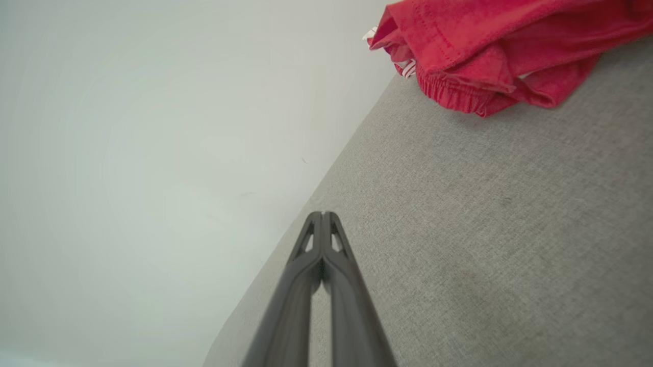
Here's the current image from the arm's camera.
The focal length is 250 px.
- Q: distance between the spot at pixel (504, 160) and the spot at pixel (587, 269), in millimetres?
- Just about 79 mm.
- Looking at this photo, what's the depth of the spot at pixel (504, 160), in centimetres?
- Close to 16.7 cm.
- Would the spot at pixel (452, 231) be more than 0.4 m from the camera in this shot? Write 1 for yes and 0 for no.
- 0
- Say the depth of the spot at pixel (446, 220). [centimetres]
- It's roughly 18.5 cm from the lens.
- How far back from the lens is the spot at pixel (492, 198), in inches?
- Close to 6.5 in.
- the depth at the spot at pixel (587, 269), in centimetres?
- Close to 11.1 cm.
